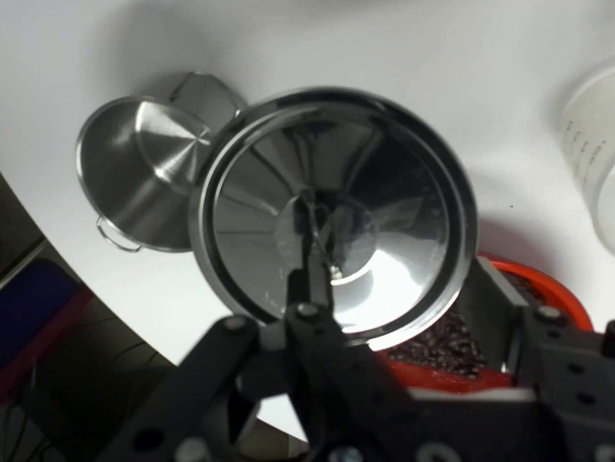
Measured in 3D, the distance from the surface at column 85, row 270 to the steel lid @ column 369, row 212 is thirty-three centimetres.
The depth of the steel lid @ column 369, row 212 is sixteen centimetres.
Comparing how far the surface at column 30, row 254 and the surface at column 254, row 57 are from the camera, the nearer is the surface at column 254, row 57.
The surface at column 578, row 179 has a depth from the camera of twenty-five centimetres.
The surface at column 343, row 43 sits twenty-seven centimetres from the camera.
